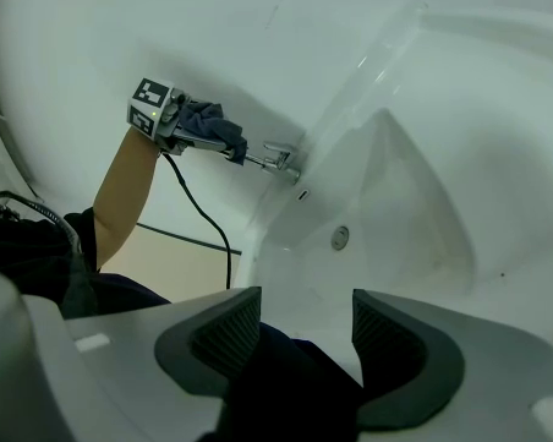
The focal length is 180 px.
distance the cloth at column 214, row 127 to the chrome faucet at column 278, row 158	22 cm
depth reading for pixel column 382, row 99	26 cm
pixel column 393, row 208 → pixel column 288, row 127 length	34 cm
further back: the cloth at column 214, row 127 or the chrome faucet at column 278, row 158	the chrome faucet
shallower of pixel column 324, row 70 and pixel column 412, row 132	pixel column 412, row 132
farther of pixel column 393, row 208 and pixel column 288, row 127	pixel column 288, row 127
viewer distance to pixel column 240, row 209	81 cm
